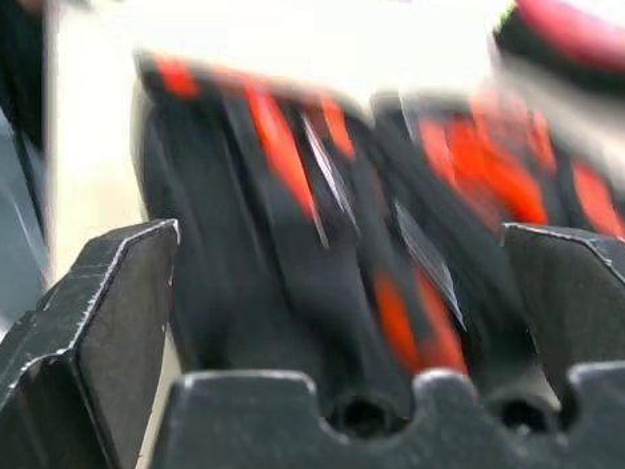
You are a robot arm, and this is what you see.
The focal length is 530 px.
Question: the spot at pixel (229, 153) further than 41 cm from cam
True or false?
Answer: False.

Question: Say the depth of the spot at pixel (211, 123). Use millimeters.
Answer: That's 280 mm.

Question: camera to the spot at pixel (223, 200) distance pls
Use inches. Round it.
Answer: 9 in.

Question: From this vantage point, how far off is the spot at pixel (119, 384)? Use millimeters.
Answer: I'd say 68 mm.

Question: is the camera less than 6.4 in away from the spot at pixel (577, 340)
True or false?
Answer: True.

